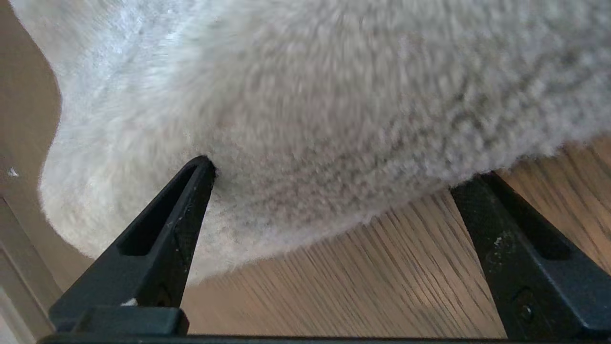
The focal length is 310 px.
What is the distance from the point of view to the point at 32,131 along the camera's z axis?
12.96 inches

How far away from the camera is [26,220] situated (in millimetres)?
469

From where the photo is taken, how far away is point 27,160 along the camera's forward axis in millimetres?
371

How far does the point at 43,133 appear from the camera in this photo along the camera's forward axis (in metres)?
0.314

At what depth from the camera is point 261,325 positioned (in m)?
0.236

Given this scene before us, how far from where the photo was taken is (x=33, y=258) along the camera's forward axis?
509 mm

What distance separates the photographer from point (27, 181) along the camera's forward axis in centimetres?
40.1

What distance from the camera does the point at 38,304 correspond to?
0.495 meters

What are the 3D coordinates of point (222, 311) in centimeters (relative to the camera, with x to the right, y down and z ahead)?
(-7.0, 11.5, 25.7)

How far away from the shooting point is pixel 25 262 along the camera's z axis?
0.503 meters
